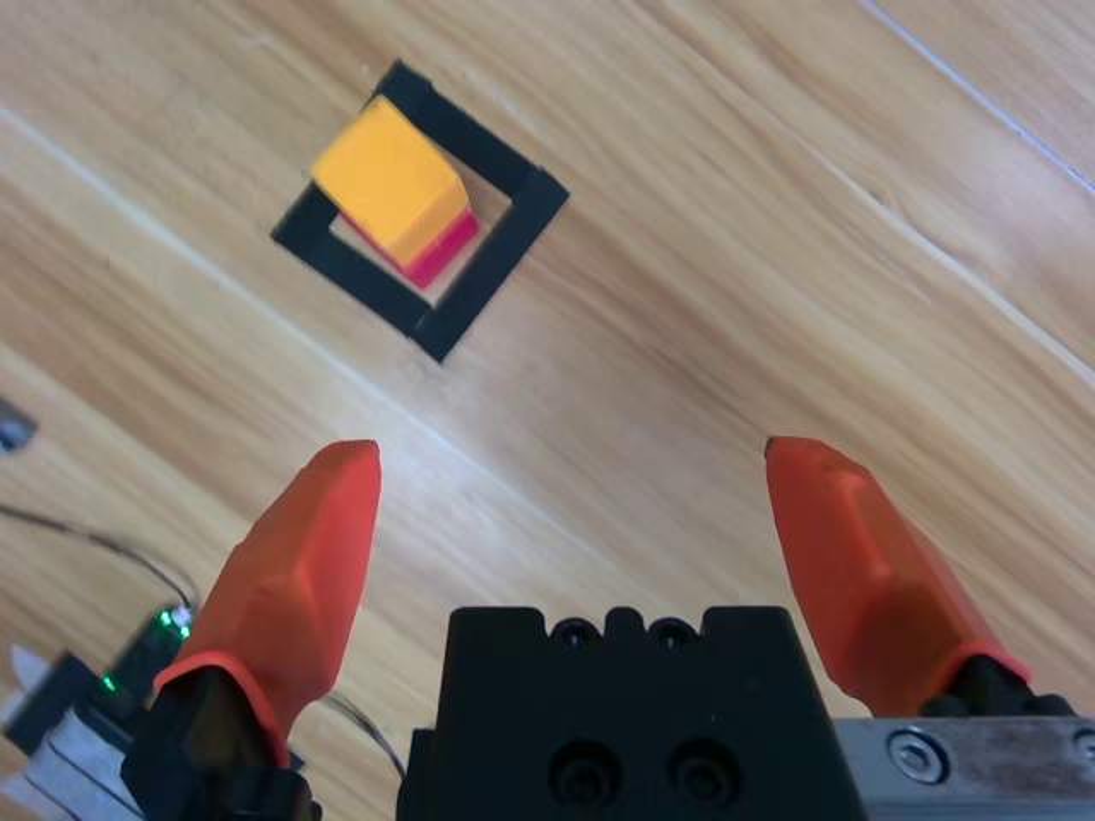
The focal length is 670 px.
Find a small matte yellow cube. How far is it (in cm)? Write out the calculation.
Pixel: (382, 171)
Edge pixels: (342, 133), (442, 234)
Apparent size = √((442 - 342)² + (234 - 133)²) = 142 px
Physical size ≈ 5.1 cm
Depth = focal length × physical size / apparent size = 670 × 5.1 / 142 = 24.1 cm
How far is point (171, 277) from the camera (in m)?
0.32
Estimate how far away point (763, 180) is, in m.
0.32
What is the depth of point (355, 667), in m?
0.34
